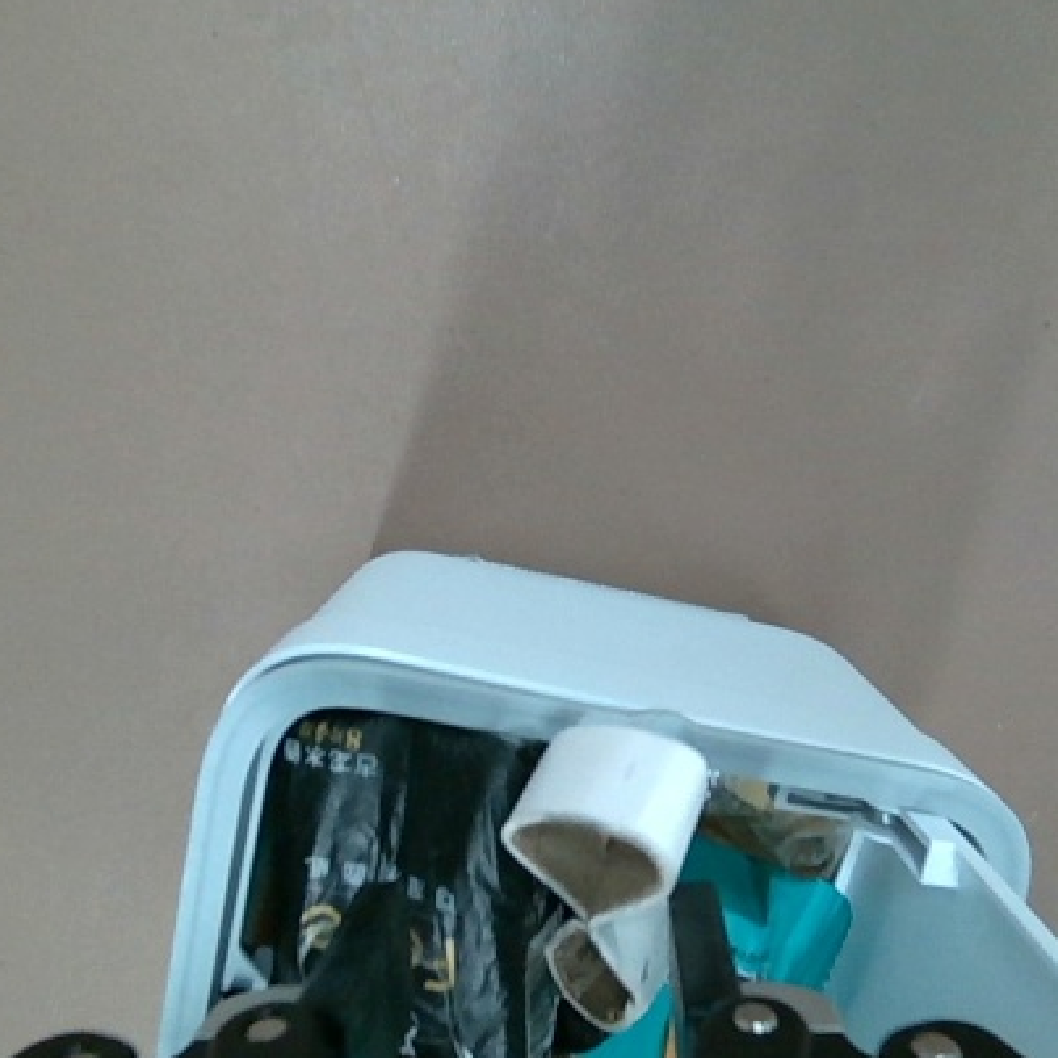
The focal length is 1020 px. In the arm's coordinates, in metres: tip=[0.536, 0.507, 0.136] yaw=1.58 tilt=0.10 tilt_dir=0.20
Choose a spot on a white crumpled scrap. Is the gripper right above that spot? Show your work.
White crumpled scrap: pixel (610, 825)
Where the gripper would land: (537, 902)
Gap right in the image ≈ 0.012 m
Gap up in the image ≈ 0.023 m
Image right, in the arm's axes = (cos(yaw), sin(yaw)) = (cos(1.58), sin(1.58)) = (-0.009, 1.000)
Image up, in the arm's axes = (-sin(yaw), cos(yaw)) = (-1.000, -0.009)
Move = gap right × image right + gap up × image up = 0.012 × (-0.009, 1.000) + 0.023 × (-1.000, -0.009) = (-0.023, 0.012) m
New position = tip + move = (0.536, 0.507) + (-0.023, 0.012) = (0.513, 0.519) m
Distance to move = √((-0.023)² + 0.012²) = 0.026 m
Lined up (within 0.02 m)? 0.026 ≥ 0.02, so no
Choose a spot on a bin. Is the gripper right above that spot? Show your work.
Bin: pixel (547, 623)
Where the gripper would land: (537, 902)
Gap right in the image ≈ 0.001 m
Gap up in the image ≈ 0.033 m
Image right, in the arm's axes = (cos(yaw), sin(yaw)) = (cos(1.58), sin(1.58)) = (-0.009, 1.000)
Image up, in the arm's axes = (-sin(yaw), cos(yaw)) = (-1.000, -0.009)
Move = gap right × image right + gap up × image up = 0.001 × (-0.009, 1.000) + 0.033 × (-1.000, -0.009) = (-0.033, 0.001) m
New position = tip + move = (0.536, 0.507) + (-0.033, 0.001) = (0.503, 0.508) m
Distance to move = √((-0.033)² + 0.001²) = 0.033 m
Lined up (within 0.02 m)? 0.033 ≥ 0.02, so no
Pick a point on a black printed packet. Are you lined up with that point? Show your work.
Black printed packet: pixel (400, 859)
Where the gripper would land: (537, 902)
Gap right in the image ≈ -0.023 m
Gap up in the image ≈ 0.008 m
Image right, in the arm's axes = (cos(yaw), sin(yaw)) = (cos(1.58), sin(1.58)) = (-0.009, 1.000)
Image up, in the arm's axes = (-sin(yaw), cos(yaw)) = (-1.000, -0.009)
Move = gap right × image right + gap up × image up = -0.023 × (-0.009, 1.000) + 0.008 × (-1.000, -0.009) = (-0.008, -0.023) m
New position = tip + move = (0.536, 0.507) + (-0.008, -0.023) = (0.528, 0.484) m
Distance to move = √((-0.008)² + (-0.023)²) = 0.024 m
Lined up (within 0.02 m)? 0.024 ≥ 0.02, so no
